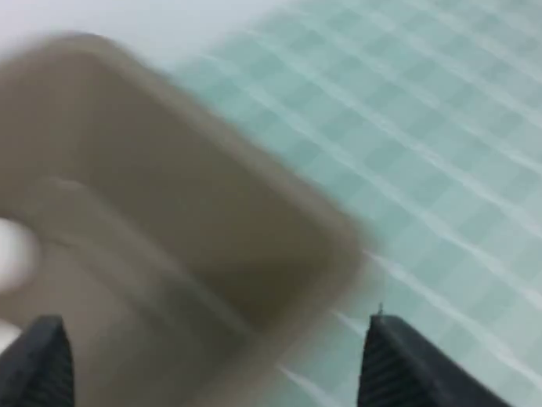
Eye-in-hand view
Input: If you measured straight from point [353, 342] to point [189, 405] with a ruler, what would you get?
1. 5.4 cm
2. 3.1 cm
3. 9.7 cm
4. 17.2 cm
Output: 3.
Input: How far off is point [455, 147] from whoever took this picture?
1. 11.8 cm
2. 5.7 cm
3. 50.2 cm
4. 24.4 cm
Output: 3.
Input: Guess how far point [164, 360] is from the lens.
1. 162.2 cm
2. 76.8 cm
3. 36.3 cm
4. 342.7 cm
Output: 3.
